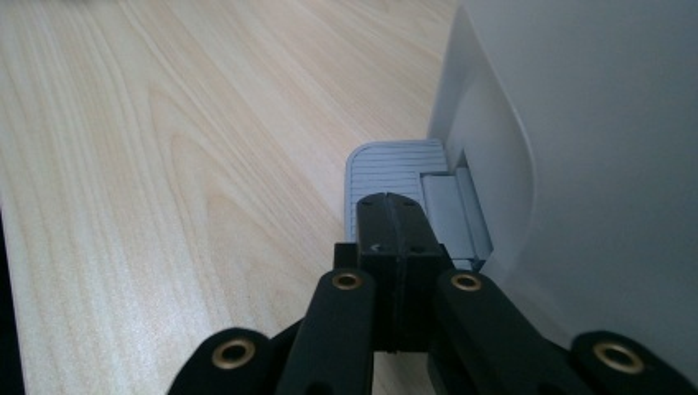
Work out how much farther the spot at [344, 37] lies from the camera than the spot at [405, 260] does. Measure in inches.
Approx. 6.1 in
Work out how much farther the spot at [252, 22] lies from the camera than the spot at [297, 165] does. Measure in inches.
Approx. 3.1 in
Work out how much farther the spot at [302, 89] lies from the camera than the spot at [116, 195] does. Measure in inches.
Approx. 2.0 in
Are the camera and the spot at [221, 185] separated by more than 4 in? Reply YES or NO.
YES
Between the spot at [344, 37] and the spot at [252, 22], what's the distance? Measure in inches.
Approx. 2.5 in
